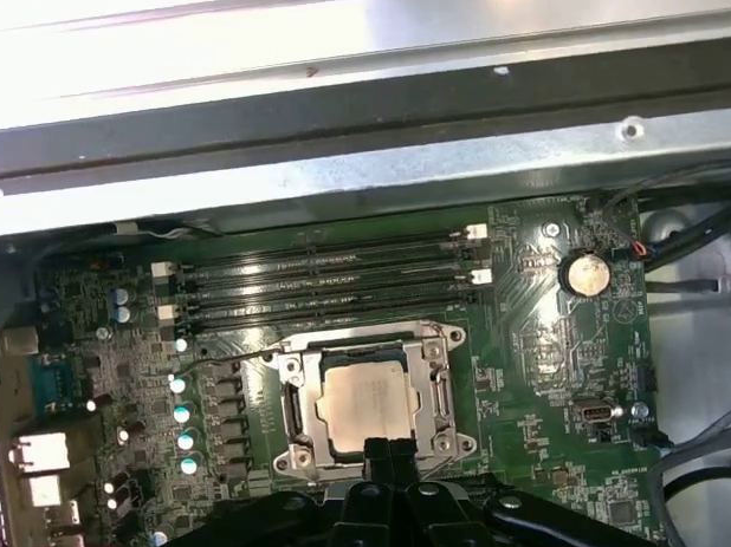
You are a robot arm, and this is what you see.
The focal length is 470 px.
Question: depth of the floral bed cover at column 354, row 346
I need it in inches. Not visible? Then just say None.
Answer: None

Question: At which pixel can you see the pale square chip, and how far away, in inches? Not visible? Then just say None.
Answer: column 363, row 397, 8.9 inches

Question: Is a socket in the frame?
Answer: Yes.

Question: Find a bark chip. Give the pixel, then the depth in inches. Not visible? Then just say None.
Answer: None

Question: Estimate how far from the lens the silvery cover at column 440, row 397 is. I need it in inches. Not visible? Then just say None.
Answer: 8.9 inches.

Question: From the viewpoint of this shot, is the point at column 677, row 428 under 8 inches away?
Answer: No.

